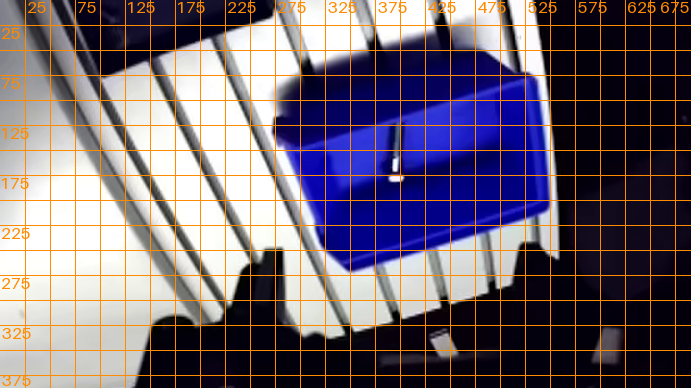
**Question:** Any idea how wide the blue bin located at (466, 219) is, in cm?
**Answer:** Probably around 12 centimeters.

